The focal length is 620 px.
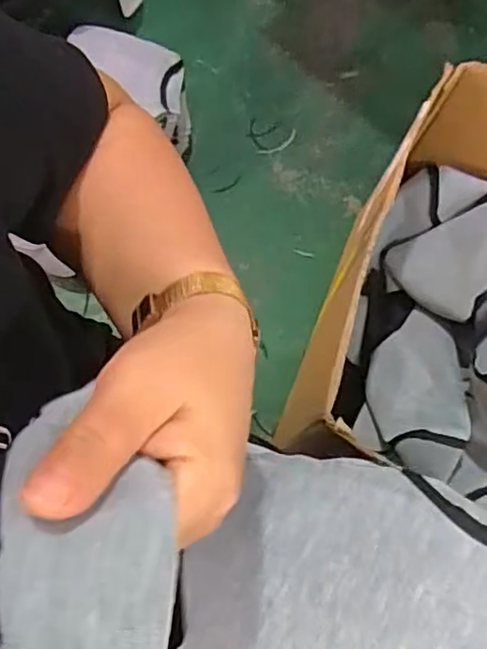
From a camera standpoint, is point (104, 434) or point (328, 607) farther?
point (328, 607)

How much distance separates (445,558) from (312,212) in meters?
0.67

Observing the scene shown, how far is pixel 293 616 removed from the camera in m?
0.35

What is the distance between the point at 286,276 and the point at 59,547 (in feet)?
2.63

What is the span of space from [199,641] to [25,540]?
22.8cm

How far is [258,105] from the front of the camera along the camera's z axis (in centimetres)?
98.5

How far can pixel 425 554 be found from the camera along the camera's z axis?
356mm

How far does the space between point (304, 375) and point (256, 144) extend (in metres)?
0.38

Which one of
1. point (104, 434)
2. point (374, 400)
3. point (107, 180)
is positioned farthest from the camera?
point (374, 400)

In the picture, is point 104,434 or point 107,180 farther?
point 107,180

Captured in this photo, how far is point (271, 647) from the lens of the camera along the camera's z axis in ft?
1.14

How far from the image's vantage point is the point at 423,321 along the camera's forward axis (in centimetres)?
79.1

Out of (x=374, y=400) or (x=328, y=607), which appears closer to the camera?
(x=328, y=607)

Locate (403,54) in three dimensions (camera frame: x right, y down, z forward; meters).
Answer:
(0.270, -0.477, 1.167)

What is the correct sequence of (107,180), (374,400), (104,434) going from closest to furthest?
(104,434)
(107,180)
(374,400)

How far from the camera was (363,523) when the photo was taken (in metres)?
0.36

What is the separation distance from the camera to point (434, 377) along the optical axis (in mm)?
762

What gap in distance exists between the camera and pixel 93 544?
18.3cm

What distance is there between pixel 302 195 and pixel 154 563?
2.716 feet

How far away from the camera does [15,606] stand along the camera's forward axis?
0.540 ft

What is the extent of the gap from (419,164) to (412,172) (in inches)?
0.56

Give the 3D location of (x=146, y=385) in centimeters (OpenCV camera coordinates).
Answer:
(-3.5, 2.2, 21.1)

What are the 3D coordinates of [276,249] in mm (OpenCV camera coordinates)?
(42, -111, 959)
